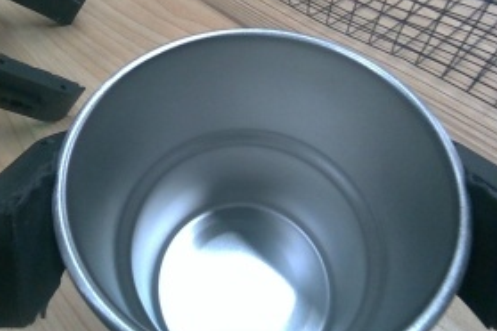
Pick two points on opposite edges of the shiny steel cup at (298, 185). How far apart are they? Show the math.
Physical size ≈ 7.5 cm
Edges: (57, 185), (464, 185)
Size in the image = 464 - 57 = 407 px
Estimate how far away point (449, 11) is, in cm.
23.1
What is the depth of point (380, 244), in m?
0.09
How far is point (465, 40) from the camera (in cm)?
20.4
